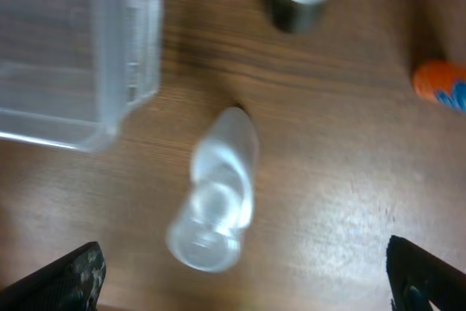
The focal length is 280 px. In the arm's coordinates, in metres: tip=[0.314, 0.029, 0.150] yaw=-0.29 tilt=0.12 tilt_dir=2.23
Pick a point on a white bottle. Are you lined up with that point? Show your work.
White bottle: at (210, 224)
Spot straight below the gripper: (245, 182)
Error right in the picture ≈ -0.014 m
Error up in the picture ≈ -0.009 m
Picture right, in the arm's axes = (cos(yaw), sin(yaw)) = (cos(-0.29), sin(-0.29)) = (0.958, -0.286)
Picture up, in the arm's axes = (-sin(yaw), cos(yaw)) = (0.286, 0.958)
Move = error right × picture right + error up × picture up = -0.014 × (0.958, -0.286) + (-0.009) × (0.286, 0.958) = (-0.016, -0.005) m
New position = tip + move = (0.314, 0.029) + (-0.016, -0.005) = (0.298, 0.024) m
Distance to move = √((-0.016)² + (-0.005)²) = 0.017 m
Lined up (within 0.02 m)? 0.017 < 0.02, so yes
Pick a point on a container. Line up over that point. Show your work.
Container: at (60, 55)
Spot straight below the gripper: (245, 182)
Error right in the picture ≈ -0.167 m
Error up in the picture ≈ 0.062 m
Picture right, in the arm's axes = (cos(yaw), sin(yaw)) = (cos(-0.29), sin(-0.29)) = (0.958, -0.286)
Picture up, in the arm's axes = (-sin(yaw), cos(yaw)) = (0.286, 0.958)
Move = error right × picture right + error up × picture up = -0.167 × (0.958, -0.286) + 0.062 × (0.286, 0.958) = (-0.142, 0.107) m
New position = tip + move = (0.314, 0.029) + (-0.142, 0.107) = (0.172, 0.136) m
Distance to move = √((-0.142)² + 0.107²) = 0.178 m
Already lined up (within 0.02 m)? 0.178 ≥ 0.02, so no
